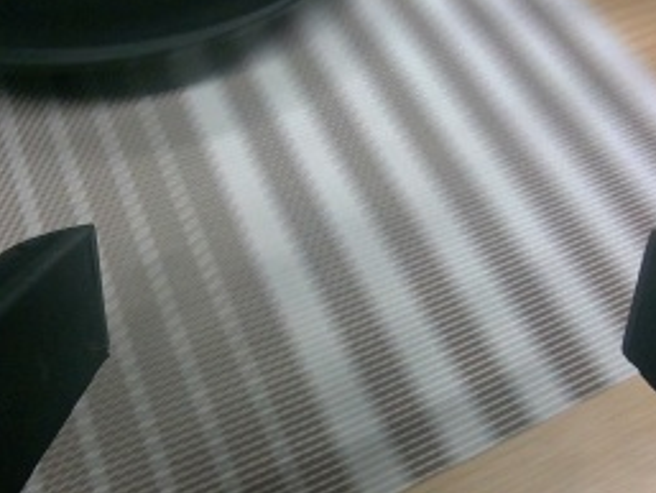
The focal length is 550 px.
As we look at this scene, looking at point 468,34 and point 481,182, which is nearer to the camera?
point 481,182

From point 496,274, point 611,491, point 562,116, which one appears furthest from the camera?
point 562,116

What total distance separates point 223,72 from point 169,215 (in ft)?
0.174

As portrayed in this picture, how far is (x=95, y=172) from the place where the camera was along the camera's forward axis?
0.152 meters

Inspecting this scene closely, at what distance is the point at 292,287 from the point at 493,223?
0.060 metres

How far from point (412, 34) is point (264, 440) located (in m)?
0.138

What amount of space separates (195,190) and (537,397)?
4.05 inches

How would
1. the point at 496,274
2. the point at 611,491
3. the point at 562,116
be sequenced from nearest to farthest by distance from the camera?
the point at 611,491 → the point at 496,274 → the point at 562,116

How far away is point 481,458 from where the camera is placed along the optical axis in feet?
0.420

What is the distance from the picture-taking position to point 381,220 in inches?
6.04

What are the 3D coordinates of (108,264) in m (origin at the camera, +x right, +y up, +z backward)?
(-0.056, -0.005, -0.140)

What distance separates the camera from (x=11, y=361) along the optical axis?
65 mm

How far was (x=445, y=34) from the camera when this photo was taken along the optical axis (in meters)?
0.188

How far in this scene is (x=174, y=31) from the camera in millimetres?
142

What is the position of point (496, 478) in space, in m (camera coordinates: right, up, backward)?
(0.038, -0.052, -0.127)

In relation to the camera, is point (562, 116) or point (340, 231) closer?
point (340, 231)

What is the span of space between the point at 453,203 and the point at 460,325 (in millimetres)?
36

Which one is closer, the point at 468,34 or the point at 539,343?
the point at 539,343

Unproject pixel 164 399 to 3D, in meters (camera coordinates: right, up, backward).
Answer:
(-0.038, -0.035, -0.127)

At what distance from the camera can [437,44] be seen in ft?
0.608

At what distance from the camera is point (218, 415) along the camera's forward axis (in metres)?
0.127

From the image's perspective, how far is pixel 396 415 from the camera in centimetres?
13.1
